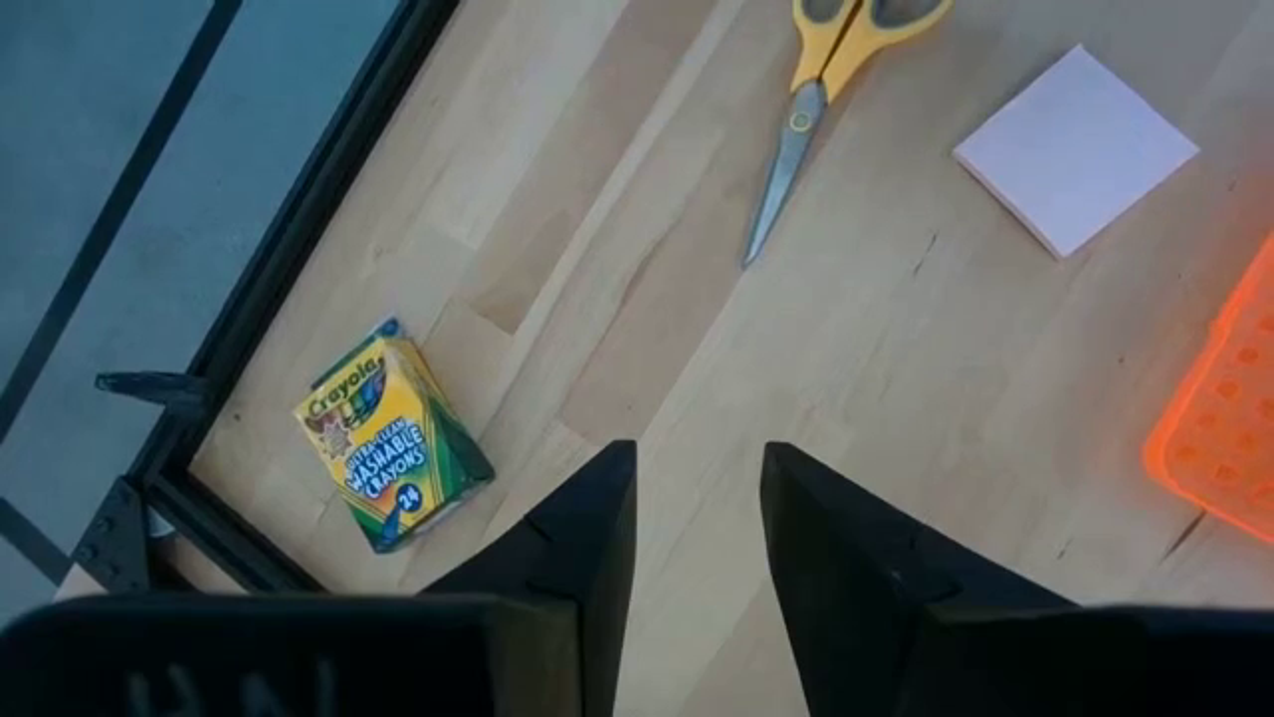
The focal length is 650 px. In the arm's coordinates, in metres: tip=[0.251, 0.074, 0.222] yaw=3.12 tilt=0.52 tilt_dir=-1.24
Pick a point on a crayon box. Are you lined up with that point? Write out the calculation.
Crayon box: at (391, 439)
Where the gripper would land: (750, 462)
Gap right in the picture ≈ -0.190 m
Gap up in the picture ≈ 0.013 m
Picture right, in the arm's axes = (cos(yaw), sin(yaw)) = (cos(3.12), sin(3.12)) = (-1.000, 0.022)
Picture up, in the arm's axes = (-sin(yaw), cos(yaw)) = (-0.022, -1.000)
Move = gap right × picture right + gap up × picture up = -0.190 × (-1.000, 0.022) + 0.013 × (-0.022, -1.000) = (0.190, -0.017) m
New position = tip + move = (0.251, 0.074) + (0.190, -0.017) = (0.441, 0.057) m
Distance to move = √(0.190² + (-0.017)²) = 0.191 m
Lined up (within 0.02 m)? 0.191 ≥ 0.02, so no
